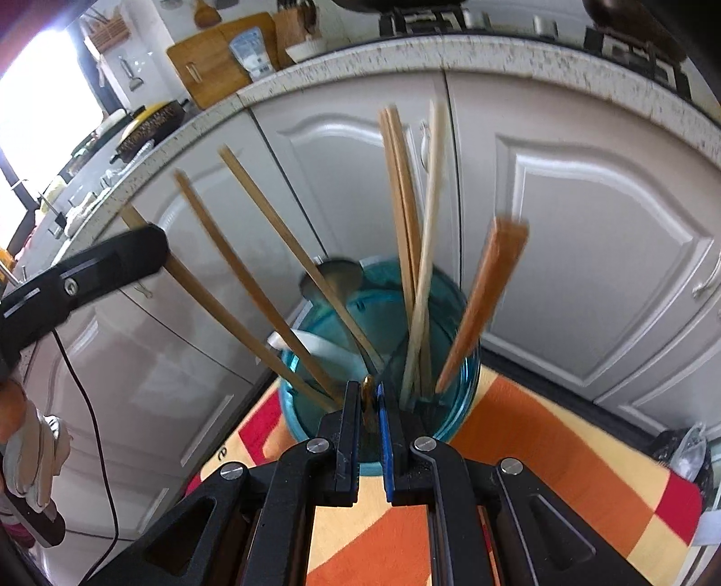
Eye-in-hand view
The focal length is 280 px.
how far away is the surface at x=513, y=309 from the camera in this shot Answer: 50.8 centimetres
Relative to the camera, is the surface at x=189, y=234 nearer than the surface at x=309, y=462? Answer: no
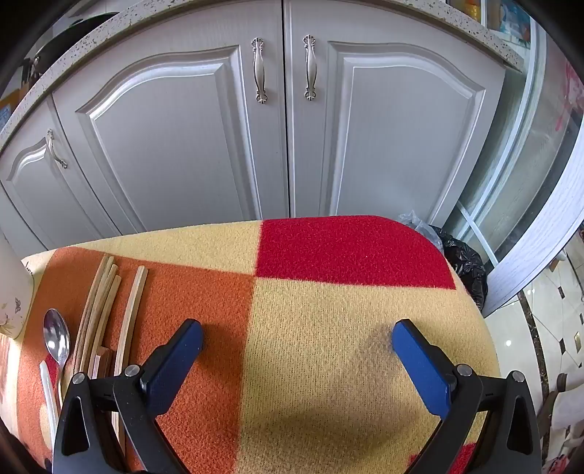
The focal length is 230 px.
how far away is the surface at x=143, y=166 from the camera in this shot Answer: 32.7 centimetres
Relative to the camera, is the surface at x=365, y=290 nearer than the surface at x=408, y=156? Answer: yes
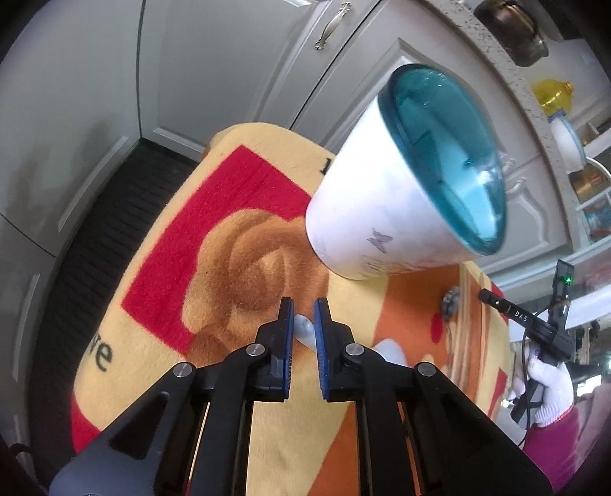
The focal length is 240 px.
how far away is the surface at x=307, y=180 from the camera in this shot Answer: 20.7 centimetres
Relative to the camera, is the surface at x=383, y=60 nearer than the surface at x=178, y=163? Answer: yes
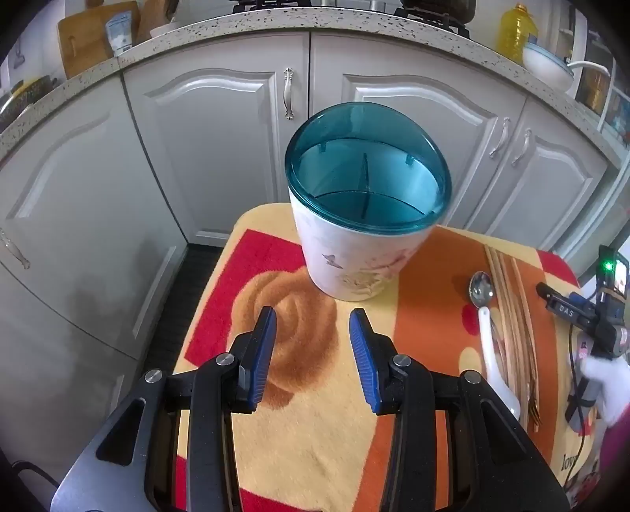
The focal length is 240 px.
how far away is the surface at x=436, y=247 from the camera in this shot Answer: 26.9 centimetres
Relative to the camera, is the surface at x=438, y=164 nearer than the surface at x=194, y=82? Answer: yes
